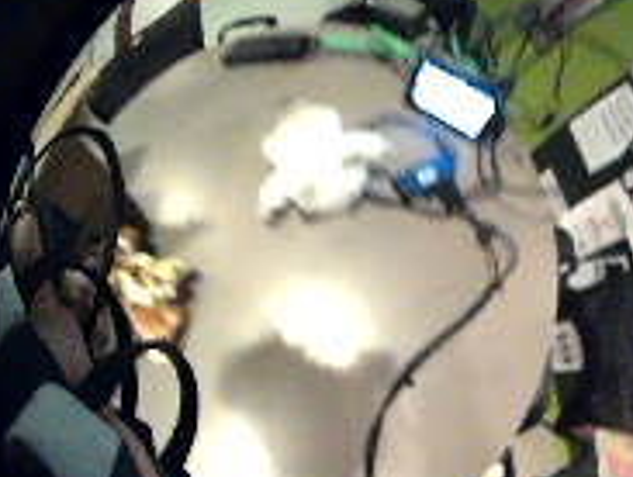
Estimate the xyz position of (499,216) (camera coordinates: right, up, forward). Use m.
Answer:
(0.237, 0.044, 0.299)

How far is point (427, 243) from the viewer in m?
0.288

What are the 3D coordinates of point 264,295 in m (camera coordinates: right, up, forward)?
(-0.055, -0.057, 0.277)

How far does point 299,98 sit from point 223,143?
0.114 meters

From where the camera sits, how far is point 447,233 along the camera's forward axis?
29.2 centimetres

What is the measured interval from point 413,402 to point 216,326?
229mm

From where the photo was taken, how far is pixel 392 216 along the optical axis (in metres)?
0.300

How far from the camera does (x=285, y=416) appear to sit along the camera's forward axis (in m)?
0.234

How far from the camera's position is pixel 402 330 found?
25.8 cm

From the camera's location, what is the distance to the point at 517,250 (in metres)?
0.280

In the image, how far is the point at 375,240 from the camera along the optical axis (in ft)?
0.953

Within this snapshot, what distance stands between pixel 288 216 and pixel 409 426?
0.270m

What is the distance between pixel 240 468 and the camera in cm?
21.7

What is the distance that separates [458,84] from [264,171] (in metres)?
0.275

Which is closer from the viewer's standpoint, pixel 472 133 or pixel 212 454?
pixel 212 454

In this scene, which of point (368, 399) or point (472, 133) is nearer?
point (368, 399)

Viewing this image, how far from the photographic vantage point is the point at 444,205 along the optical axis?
0.969 ft

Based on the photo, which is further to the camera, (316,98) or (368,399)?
(316,98)

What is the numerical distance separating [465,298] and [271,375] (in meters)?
0.234

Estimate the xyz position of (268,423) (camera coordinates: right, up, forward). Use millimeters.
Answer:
(-63, -182, 233)

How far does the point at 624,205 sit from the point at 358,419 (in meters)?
1.000
